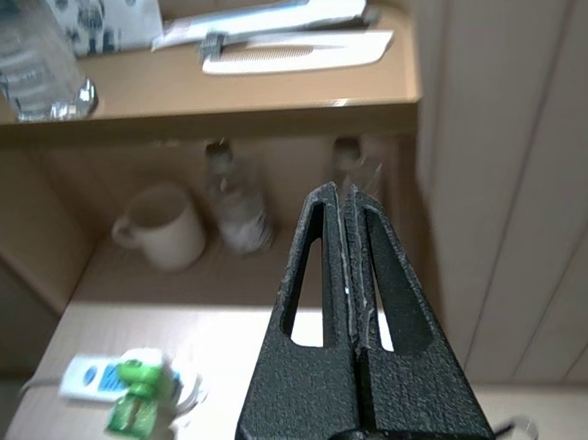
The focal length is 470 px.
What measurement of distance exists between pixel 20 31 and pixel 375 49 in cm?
27.4

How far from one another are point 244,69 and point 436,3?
20.6 cm

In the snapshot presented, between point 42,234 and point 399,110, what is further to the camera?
point 42,234

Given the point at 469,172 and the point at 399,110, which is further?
the point at 469,172

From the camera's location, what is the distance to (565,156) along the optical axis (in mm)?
570

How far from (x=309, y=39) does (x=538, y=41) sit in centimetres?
24.1

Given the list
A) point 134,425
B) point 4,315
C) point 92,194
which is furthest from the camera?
point 4,315

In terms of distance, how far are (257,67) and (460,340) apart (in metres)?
0.70

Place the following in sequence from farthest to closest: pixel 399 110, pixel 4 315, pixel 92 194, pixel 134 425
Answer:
pixel 4 315 > pixel 92 194 > pixel 134 425 > pixel 399 110

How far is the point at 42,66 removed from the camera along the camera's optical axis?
37.2cm

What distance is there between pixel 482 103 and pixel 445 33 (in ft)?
0.32

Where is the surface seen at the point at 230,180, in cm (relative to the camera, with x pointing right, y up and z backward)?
(-7.9, 5.0, -58.8)

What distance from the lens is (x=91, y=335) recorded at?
650mm

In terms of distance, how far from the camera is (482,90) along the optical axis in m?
0.52

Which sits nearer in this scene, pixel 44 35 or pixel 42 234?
pixel 44 35

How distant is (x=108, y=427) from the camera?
1.587 feet

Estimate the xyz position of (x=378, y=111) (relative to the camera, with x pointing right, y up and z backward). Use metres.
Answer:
(0.059, 0.077, -0.331)

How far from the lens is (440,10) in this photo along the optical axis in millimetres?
463

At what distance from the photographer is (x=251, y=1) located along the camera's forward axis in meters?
0.50

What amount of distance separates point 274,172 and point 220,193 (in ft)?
0.31

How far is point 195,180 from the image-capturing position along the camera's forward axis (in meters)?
0.68

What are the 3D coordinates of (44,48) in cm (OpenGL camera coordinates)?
(-19.4, 13.4, -36.6)

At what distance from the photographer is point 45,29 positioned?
363 millimetres
